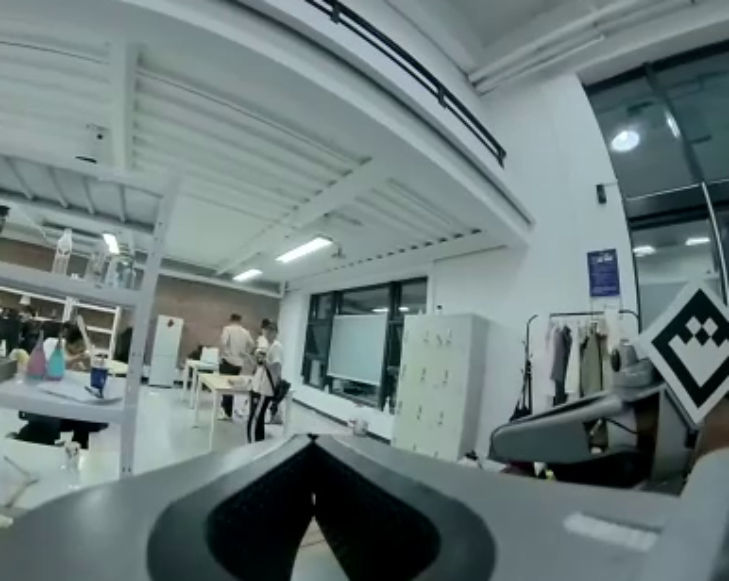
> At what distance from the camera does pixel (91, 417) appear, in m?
It's about 0.63 meters away.
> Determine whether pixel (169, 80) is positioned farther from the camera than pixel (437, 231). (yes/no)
no
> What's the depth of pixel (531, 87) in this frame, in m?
I'd say 3.39 meters.
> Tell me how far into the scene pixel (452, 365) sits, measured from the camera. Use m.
Pixel (452, 365) sits about 3.13 meters away.
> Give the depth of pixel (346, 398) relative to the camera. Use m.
Maybe 4.93 meters.
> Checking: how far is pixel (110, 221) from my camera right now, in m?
Roughly 1.12 meters from the viewpoint.
